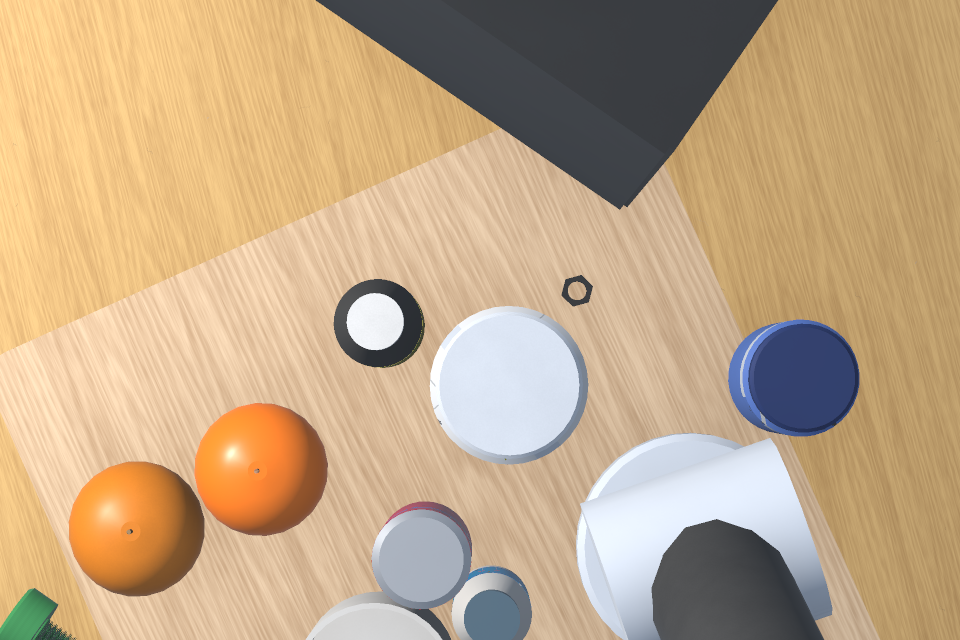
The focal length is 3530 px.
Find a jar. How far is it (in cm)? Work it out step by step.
Position in the image: (794, 378)
Edges: (794, 320), (794, 435)
Apparent span = 435 - 320 = 115 px
Physical span ≈ 6.1 cm
Depth = focal length · physical span / apparent span = 3530 · 6.1 / 115 = 187.2 cm
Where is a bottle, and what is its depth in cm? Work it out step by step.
Position in the image: (379, 323)
Edges: (334, 323), (424, 323)
Apparent span = 424 - 334 = 90 px
Physical span ≈ 4.9 cm
Depth = focal length · physical span / apparent span = 3530 · 4.9 / 90 = 192.2 cm
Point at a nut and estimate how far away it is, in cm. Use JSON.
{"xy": [582, 281], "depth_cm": 200.1}
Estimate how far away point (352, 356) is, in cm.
190.2
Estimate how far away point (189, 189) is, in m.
2.012
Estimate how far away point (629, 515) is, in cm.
182.2
